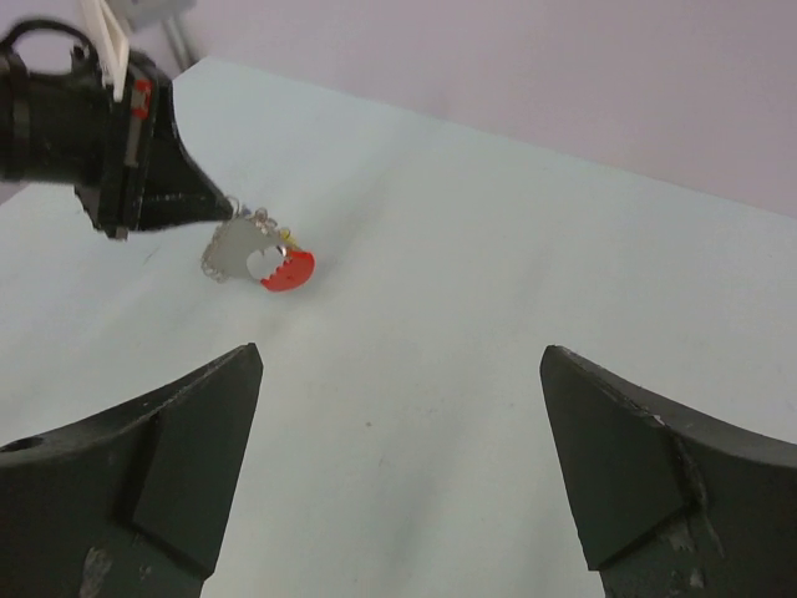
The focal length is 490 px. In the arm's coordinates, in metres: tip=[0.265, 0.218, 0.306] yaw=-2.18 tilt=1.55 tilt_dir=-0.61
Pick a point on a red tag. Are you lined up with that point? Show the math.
Red tag: pixel (294, 273)
Spot straight below the gripper: (420, 552)
Offset right in the picture: about -0.104 m
Offset up in the picture: about 0.205 m
Picture right, in the arm's axes = (cos(yaw), sin(yaw)) = (cos(-2.18), sin(-2.18)) = (-0.572, -0.820)
Picture up, in the arm's axes = (-sin(yaw), cos(yaw)) = (0.820, -0.572)
Move = offset right * picture right + offset up * picture up = -0.104 * (-0.572, -0.820) + 0.205 * (0.820, -0.572) = (0.228, -0.032) m
New position = tip + move = (0.265, 0.218) + (0.228, -0.032) = (0.493, 0.186) m
Distance to move = sqrt(0.228^2 + (-0.032)^2) = 0.230 m
Lined up (within 0.02 m)? 0.230 >= 0.02, so no
